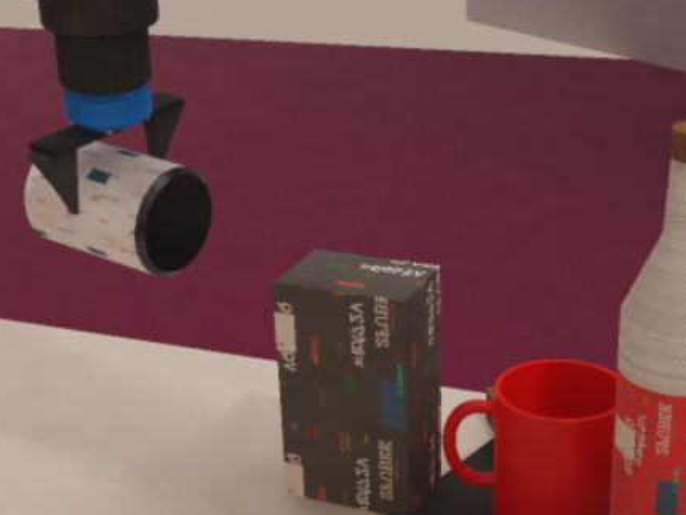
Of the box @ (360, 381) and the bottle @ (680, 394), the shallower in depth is the bottle.
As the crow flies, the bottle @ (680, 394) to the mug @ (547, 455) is 12.2 cm.
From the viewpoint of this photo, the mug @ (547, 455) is 81.5 cm away.
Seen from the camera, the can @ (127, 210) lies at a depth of 79.1 cm.
